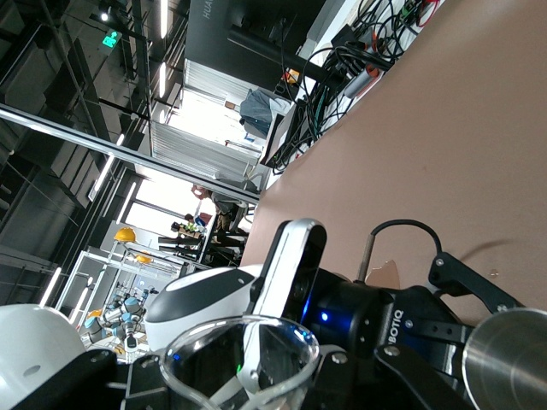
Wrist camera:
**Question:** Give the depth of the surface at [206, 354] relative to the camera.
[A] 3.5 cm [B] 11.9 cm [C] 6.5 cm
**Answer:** [B] 11.9 cm

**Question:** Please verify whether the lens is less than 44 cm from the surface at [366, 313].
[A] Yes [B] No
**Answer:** [A] Yes

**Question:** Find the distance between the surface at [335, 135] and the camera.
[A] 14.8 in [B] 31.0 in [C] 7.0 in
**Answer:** [B] 31.0 in

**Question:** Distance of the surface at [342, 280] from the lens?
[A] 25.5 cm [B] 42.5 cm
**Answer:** [A] 25.5 cm

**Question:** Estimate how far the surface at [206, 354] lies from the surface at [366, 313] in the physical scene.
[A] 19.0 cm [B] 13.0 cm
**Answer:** [B] 13.0 cm

